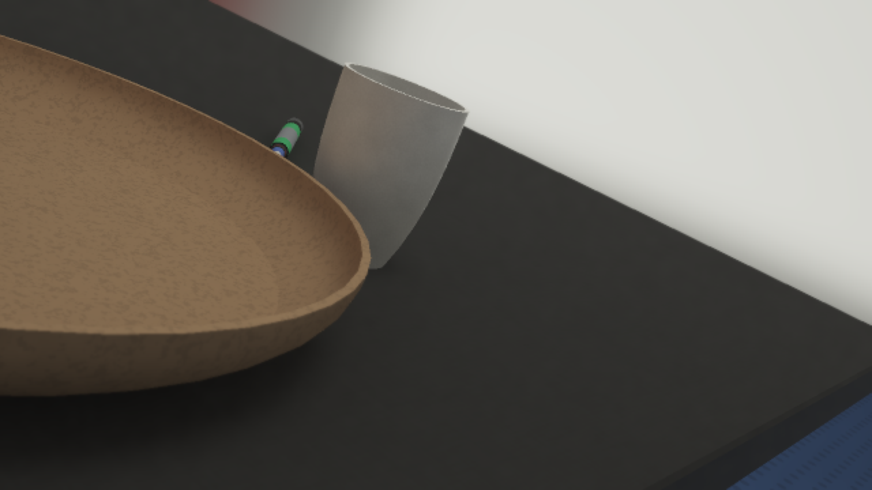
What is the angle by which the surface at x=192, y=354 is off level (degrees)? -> about 78°
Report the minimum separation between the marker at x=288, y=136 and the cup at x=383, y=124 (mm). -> about 86 millimeters
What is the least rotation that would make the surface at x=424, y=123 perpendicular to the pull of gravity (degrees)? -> about 90°
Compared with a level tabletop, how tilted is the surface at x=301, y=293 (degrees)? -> about 33°
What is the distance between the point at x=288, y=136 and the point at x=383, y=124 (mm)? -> about 181 millimeters
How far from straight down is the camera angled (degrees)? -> about 76°
